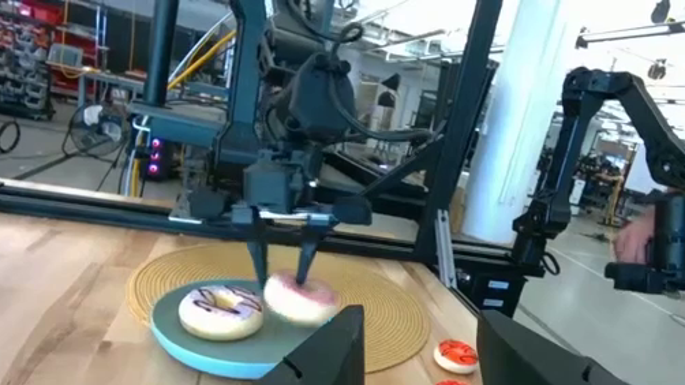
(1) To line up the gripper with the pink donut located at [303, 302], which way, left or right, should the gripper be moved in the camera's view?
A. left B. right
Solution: A
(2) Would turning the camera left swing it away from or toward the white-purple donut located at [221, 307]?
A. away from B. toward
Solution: B
